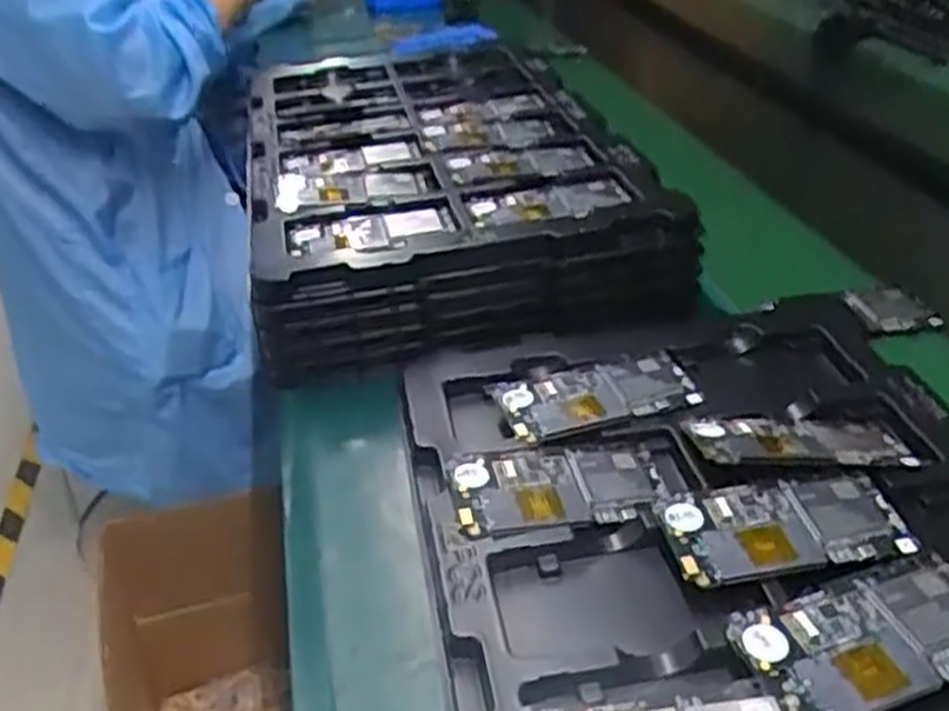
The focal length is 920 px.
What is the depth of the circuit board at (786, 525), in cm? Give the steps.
Edges: (668, 546), (894, 507)
Actual size: about 12.3 cm
Size in pixels = sqrt((894 - 668)^2 + (546 - 507)^2) = 229 px
Depth = focal length * actual size / size in pixels = 920 * 12.3 / 229 = 49.4 cm
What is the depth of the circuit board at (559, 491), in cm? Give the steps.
Edges: (452, 500), (662, 475)
Actual size: about 12.4 cm
Size in pixels = sqrt((662 - 452)^2 + (500 - 475)^2) = 211 px
Depth = focal length * actual size / size in pixels = 920 * 12.4 / 211 = 54.1 cm
